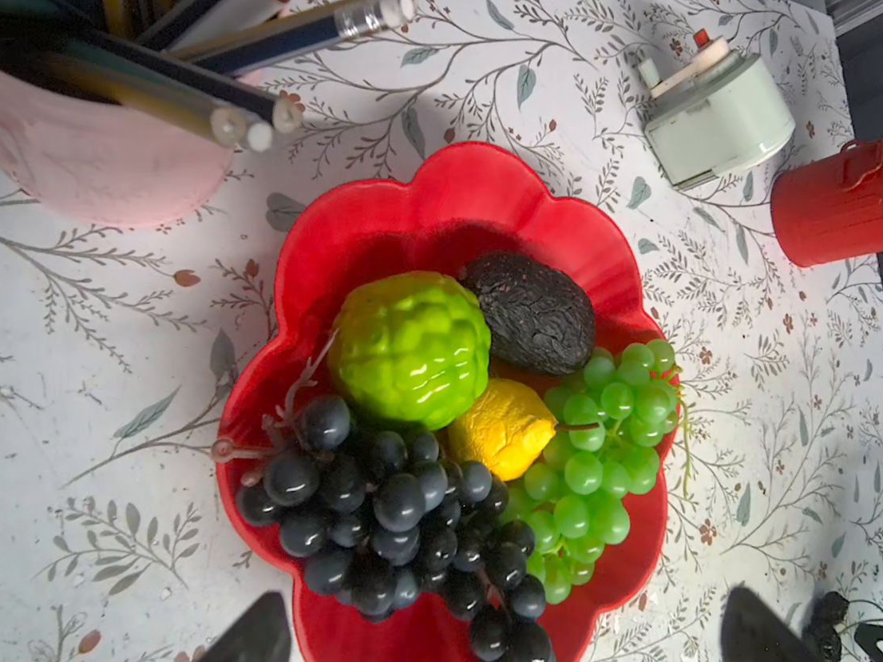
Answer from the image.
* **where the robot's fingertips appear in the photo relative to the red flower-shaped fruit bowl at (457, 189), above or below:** Below
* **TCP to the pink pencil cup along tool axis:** 106 millimeters
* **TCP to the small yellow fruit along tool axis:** 152 millimeters
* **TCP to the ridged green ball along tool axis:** 131 millimeters
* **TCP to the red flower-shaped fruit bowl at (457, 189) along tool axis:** 220 millimeters
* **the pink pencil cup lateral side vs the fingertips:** Left
